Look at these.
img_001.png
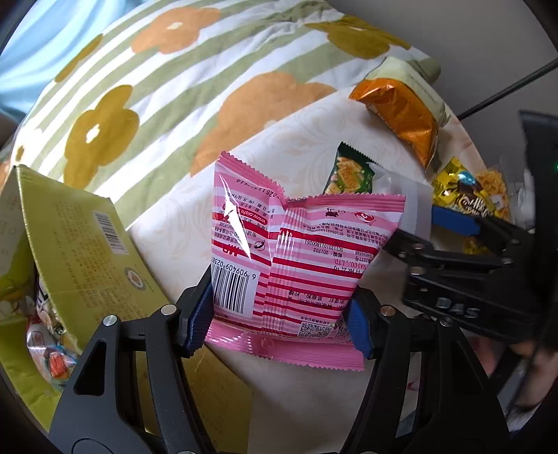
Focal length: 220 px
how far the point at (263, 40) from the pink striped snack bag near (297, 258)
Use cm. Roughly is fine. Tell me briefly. Roughly 58 centimetres in a straight line.
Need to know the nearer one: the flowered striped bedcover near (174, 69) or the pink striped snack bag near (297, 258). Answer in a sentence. The pink striped snack bag is closer to the camera.
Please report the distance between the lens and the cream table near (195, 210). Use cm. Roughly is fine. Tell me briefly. 19 centimetres or so.
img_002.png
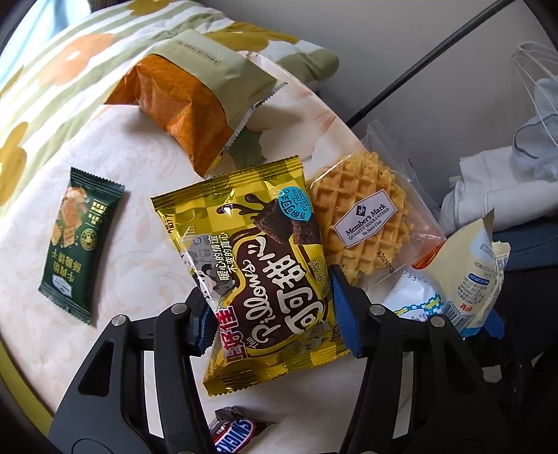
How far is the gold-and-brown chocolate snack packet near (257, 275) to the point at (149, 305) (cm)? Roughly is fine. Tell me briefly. roughly 8 centimetres
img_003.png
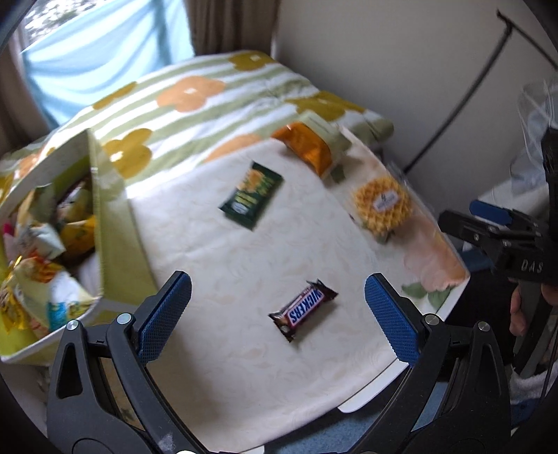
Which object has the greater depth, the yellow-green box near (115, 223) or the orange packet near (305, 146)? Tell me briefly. the orange packet
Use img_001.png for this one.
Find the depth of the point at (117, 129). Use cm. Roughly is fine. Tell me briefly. 38 centimetres or so.
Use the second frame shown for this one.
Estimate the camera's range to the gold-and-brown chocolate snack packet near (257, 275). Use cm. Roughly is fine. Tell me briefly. Around 8 centimetres.
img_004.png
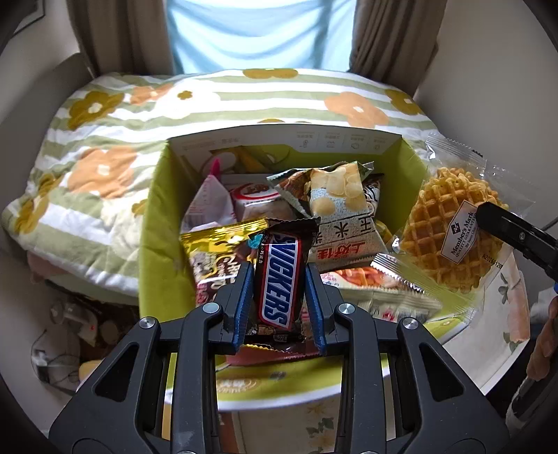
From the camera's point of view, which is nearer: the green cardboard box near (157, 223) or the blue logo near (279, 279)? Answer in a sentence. The blue logo is in front.
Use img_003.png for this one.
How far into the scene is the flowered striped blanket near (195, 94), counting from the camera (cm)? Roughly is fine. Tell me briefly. Somewhere near 74 centimetres.
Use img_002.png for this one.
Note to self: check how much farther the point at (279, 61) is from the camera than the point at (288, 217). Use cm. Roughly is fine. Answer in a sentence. Depth difference is 27 centimetres.
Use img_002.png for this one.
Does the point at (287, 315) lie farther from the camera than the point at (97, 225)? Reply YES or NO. NO.
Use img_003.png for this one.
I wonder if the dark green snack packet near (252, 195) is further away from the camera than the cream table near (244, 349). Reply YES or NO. YES.
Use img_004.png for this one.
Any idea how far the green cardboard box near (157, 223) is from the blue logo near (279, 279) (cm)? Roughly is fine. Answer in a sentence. The distance is about 14 centimetres.
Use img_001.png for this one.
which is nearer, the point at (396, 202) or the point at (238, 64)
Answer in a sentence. The point at (396, 202) is nearer.
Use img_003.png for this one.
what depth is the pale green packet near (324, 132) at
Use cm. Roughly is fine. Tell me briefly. 32 centimetres or so.
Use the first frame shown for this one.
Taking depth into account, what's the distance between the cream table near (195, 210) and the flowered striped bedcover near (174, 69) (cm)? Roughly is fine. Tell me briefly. About 47 centimetres.
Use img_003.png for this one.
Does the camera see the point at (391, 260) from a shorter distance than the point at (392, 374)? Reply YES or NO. NO.
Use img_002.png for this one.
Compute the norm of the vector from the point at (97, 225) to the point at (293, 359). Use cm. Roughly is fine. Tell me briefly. Approximately 14 centimetres.
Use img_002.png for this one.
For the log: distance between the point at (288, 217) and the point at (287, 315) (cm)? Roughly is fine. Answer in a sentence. They're about 4 centimetres apart.
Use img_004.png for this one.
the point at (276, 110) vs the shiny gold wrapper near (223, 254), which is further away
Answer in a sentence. The point at (276, 110) is further.
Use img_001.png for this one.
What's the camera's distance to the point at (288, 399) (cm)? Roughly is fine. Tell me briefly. 17 centimetres.
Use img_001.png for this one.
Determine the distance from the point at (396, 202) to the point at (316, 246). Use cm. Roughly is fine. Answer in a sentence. It comes to 4 centimetres.
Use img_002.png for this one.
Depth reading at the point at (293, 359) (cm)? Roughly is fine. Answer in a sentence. I'd estimate 9 centimetres.
